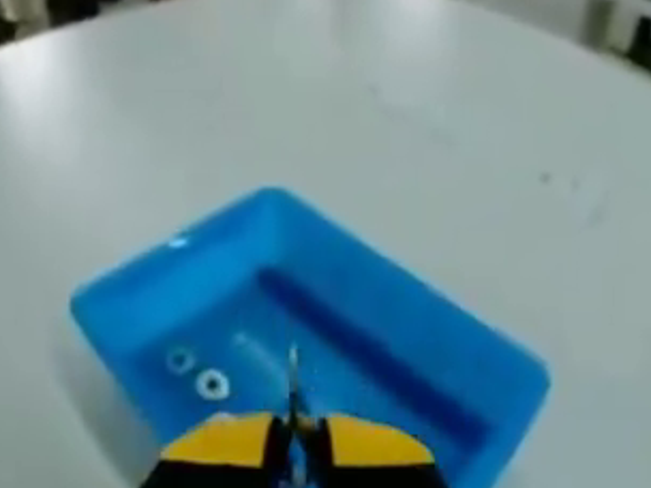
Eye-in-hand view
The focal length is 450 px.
whats closer to the camera pixel (489, 200) or pixel (200, 311) -> pixel (200, 311)
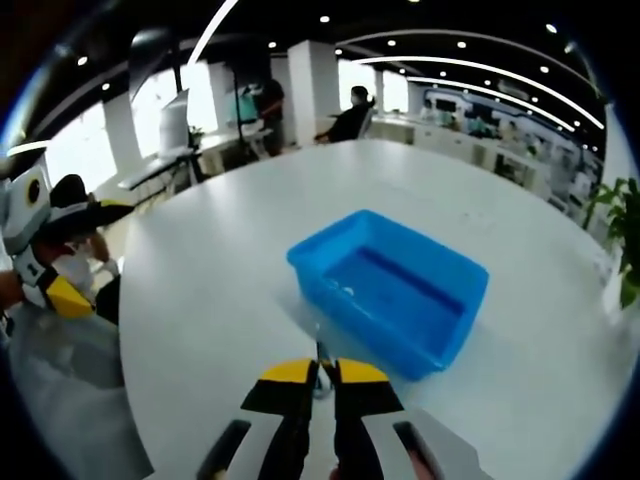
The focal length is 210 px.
whats closer to the camera pixel (429, 318) or pixel (277, 185) -> pixel (429, 318)
